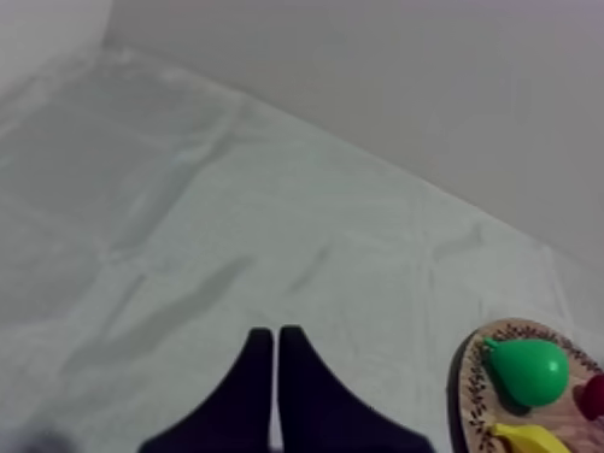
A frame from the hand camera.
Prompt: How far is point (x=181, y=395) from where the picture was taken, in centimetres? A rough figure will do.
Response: Around 29 cm

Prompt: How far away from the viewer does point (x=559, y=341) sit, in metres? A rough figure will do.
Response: Around 0.51 m

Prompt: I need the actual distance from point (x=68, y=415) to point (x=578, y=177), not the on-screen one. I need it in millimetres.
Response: Around 737 mm

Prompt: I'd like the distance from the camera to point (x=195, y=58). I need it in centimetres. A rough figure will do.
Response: Around 65 cm

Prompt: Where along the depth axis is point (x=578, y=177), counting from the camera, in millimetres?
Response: Around 648 mm

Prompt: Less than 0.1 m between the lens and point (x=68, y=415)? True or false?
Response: False

